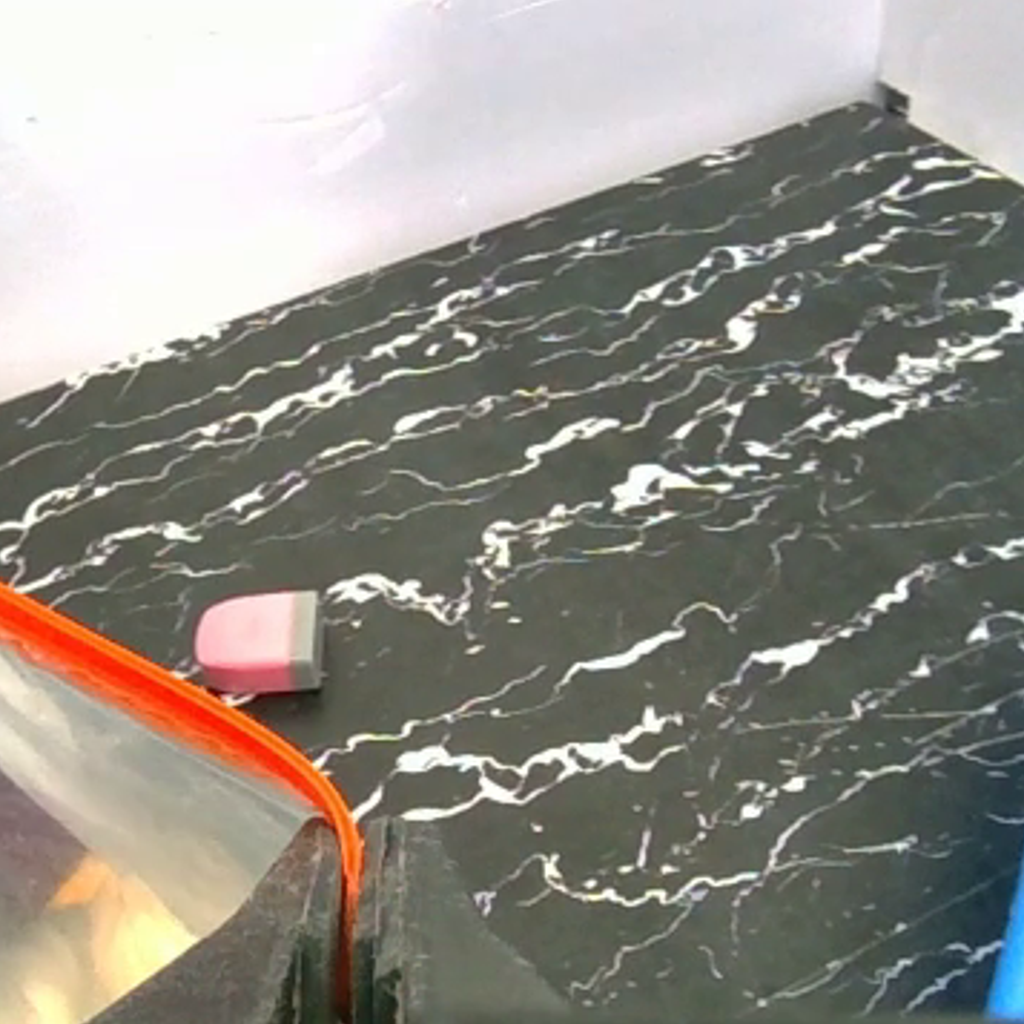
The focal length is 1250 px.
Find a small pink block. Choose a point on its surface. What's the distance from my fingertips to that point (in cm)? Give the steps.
Where the fingertips would meet: at (359, 842), depth ~ 14.9 cm
Small pink block: at (262, 635), depth ~ 53.0 cm
Ahead = object depth - fingertip depth = 53.0 - 14.9 = 38.1 cm
Right of the fingertips ~ -6.2 cm
Down from the fingertips ~ -4.4 cm
Distance = sqrt(ahead**2 + right**2 + down**2) = sqrt(38.1**2 + (-6.2)**2 + (-4.4)**2) = 38.9 cm
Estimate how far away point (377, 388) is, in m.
0.674
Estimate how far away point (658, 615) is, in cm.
54.5
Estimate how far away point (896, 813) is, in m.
0.467
